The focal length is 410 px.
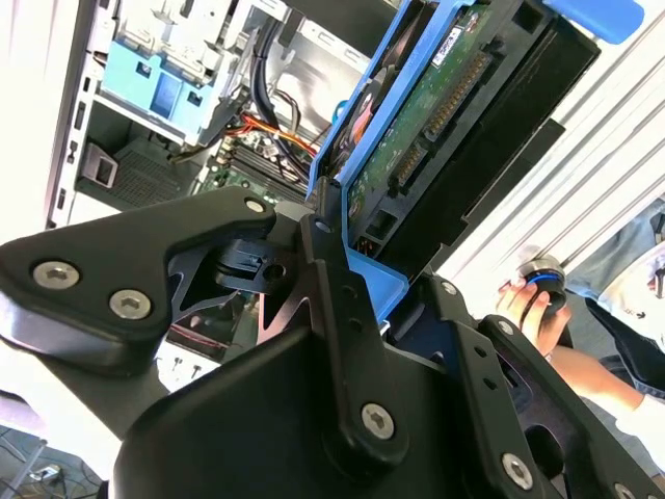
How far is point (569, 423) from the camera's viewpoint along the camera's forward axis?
9.5 centimetres

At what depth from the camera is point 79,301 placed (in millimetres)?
64

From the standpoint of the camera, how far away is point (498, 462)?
7.0 cm

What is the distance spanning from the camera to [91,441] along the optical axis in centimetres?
6.1

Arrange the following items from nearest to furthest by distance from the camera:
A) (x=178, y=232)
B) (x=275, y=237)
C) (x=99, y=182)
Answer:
(x=178, y=232)
(x=275, y=237)
(x=99, y=182)

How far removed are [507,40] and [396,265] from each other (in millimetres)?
71

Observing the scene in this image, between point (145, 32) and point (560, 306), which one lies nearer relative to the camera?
point (145, 32)

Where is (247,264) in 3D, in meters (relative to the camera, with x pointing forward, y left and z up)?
(0.111, 0.023, -0.005)

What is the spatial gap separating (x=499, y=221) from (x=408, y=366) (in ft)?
1.701

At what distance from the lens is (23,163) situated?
1.191 feet

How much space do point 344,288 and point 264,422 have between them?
3.6 cm

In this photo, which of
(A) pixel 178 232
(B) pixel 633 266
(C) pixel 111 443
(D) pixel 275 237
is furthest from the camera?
(B) pixel 633 266

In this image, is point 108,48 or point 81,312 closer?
point 81,312

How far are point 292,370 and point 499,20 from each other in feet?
0.320

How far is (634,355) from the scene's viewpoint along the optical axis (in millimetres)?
1001

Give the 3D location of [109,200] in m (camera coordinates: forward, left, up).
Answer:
(0.406, 0.221, 0.047)

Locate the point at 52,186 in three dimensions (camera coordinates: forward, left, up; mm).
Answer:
(375, 258, 56)

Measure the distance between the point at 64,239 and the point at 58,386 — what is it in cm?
2.6

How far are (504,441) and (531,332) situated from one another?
22.26 inches

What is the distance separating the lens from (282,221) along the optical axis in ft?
0.389

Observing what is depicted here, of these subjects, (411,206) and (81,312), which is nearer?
(81,312)

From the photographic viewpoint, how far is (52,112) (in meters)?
0.335

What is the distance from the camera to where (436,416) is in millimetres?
82
